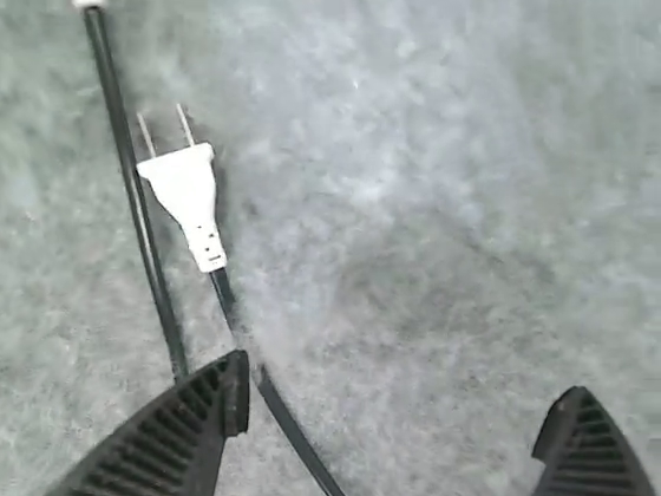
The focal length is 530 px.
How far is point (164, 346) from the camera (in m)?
0.181
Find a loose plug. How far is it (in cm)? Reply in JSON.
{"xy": [187, 182], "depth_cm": 16.5}
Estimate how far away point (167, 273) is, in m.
0.178
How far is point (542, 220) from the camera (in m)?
0.188
